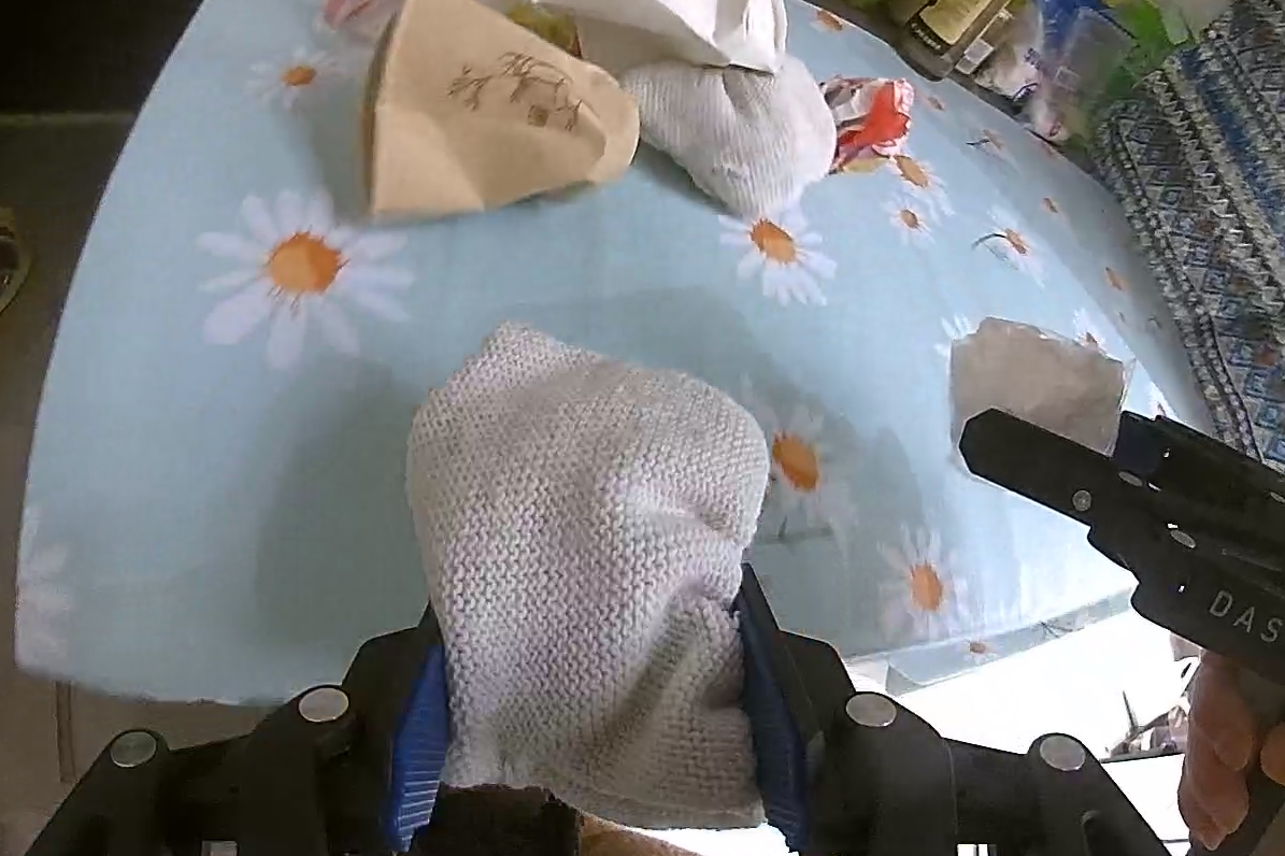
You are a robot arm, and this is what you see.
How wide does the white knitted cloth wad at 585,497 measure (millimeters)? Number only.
51
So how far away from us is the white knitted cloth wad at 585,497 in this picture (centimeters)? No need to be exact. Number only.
10
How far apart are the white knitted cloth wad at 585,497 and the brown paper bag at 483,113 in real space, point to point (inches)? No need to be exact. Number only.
5
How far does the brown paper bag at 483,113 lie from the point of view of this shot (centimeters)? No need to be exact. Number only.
18
